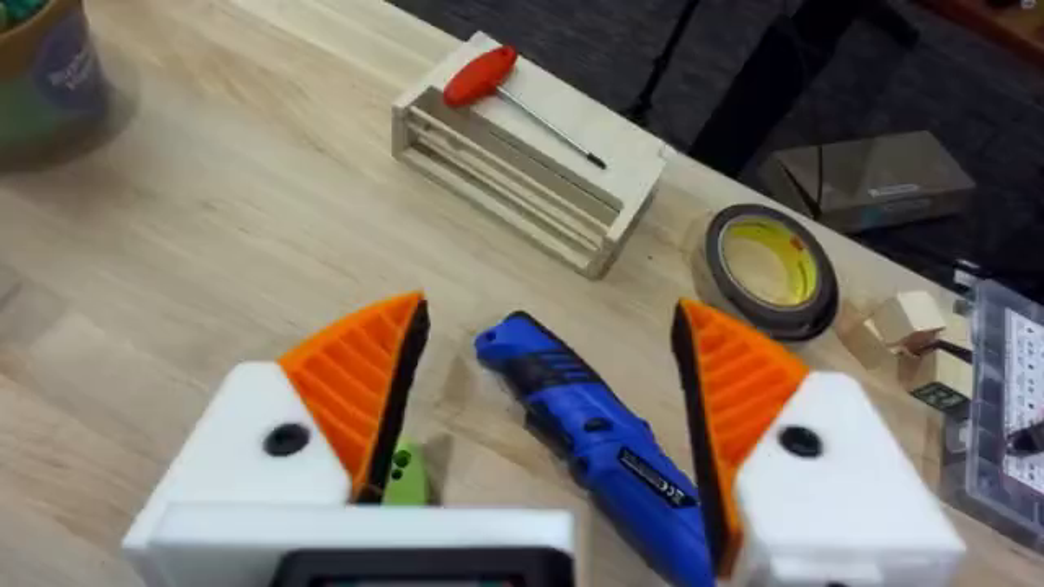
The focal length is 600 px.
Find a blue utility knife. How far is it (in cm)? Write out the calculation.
Location: (596, 432)
Endpoints: (574, 478), (643, 420)
Apparent span = sqrt((643 - 574)^2 + (478 - 420)^2) = 90 px
Actual span: about 5.3 cm
Depth = focal length * actual span / apparent span = 600 * 5.3 / 90 = 35.3 cm
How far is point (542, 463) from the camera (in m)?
0.37
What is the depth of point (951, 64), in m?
2.34
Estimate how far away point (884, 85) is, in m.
2.18
